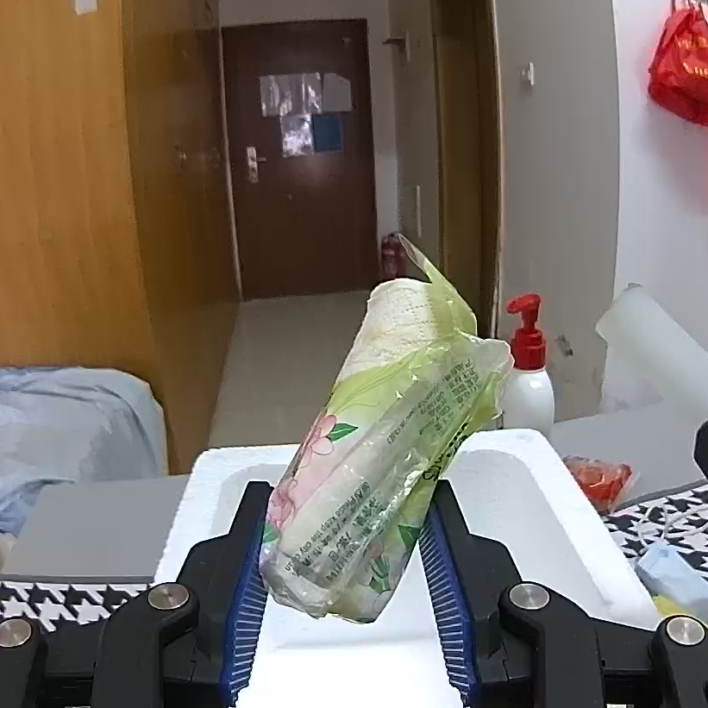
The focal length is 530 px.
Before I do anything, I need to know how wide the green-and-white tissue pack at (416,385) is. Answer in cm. About 3 centimeters
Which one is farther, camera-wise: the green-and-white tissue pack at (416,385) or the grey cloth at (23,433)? The grey cloth
